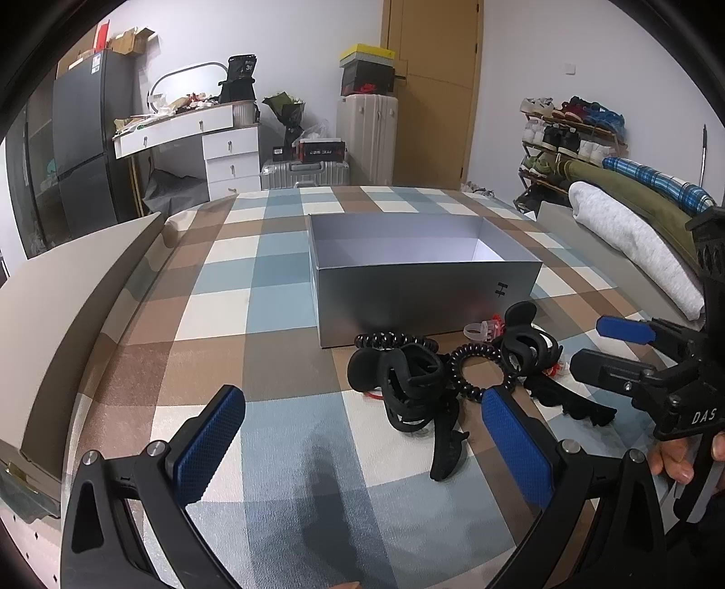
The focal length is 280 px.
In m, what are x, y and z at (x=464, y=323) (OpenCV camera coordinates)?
(0.081, 0.011, 0.212)

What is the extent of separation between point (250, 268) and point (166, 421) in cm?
18.2

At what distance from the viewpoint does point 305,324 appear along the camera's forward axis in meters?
0.214

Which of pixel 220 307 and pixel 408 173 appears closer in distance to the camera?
pixel 220 307

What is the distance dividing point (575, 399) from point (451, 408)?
3.99 inches

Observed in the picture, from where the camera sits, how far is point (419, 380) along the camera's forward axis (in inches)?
4.87

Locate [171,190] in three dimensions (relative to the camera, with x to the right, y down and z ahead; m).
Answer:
(-1.275, -0.796, 1.415)

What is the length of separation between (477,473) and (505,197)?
7.280 ft

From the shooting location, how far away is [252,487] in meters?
0.114

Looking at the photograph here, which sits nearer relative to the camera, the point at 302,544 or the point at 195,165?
the point at 302,544

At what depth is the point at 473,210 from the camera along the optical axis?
19.47 inches

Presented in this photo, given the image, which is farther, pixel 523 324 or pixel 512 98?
pixel 512 98

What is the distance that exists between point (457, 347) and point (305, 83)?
2.068 m

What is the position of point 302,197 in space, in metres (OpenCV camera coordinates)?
(-0.111, -0.206, 0.477)

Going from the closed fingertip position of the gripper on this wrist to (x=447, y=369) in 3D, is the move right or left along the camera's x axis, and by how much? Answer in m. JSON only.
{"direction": "right", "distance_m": 0.056}

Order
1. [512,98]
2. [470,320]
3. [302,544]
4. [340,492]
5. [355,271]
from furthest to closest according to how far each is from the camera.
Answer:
[512,98] → [470,320] → [355,271] → [340,492] → [302,544]

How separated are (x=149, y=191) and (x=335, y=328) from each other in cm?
196.2

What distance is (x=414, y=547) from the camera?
0.095 meters

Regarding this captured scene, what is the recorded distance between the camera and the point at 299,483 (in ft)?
0.392

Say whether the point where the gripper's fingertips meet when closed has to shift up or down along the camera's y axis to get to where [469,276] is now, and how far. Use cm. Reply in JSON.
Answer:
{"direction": "up", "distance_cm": 5.8}

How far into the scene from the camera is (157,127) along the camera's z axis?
100.6 centimetres

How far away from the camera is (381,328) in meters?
0.194

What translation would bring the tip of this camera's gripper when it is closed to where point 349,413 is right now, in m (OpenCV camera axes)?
(-0.007, 0.026, 0.025)

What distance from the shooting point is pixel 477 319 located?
21.2 centimetres

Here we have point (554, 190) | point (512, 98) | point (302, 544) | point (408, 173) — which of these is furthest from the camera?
point (408, 173)

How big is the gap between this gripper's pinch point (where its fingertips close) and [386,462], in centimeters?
4.8

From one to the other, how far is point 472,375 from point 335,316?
0.103m
